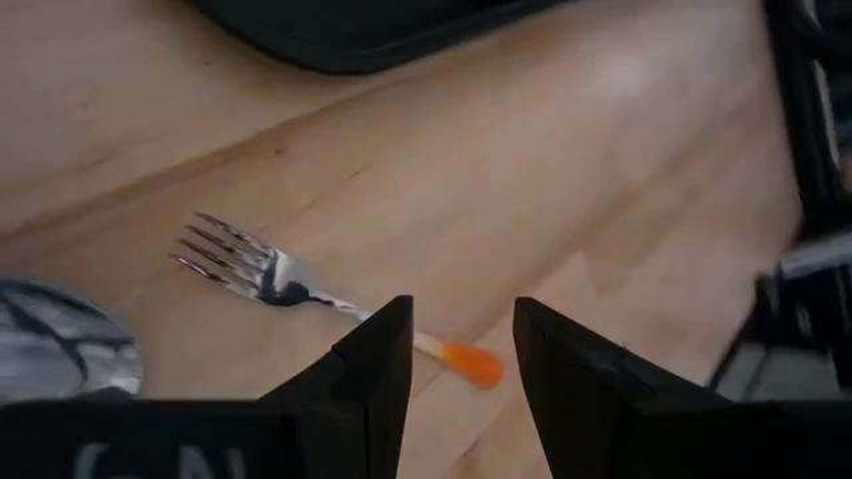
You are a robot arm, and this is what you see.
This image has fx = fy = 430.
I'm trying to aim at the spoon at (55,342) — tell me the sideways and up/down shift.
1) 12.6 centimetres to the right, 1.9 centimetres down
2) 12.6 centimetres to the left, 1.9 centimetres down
2
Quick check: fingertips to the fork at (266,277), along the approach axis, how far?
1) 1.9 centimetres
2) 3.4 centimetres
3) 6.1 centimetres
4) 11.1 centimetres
3
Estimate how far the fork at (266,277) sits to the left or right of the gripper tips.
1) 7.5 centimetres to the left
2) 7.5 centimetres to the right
1
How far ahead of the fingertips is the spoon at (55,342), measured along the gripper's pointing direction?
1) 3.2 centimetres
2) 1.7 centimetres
2
